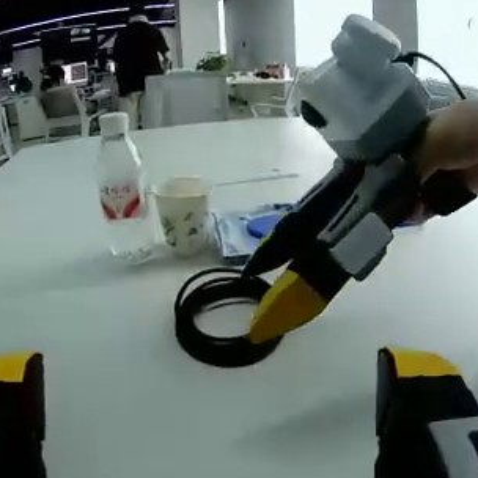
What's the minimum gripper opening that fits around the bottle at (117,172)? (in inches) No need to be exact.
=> around 2 inches
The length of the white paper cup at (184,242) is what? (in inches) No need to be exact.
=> around 4 inches
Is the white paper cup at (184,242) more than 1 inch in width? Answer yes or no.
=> yes
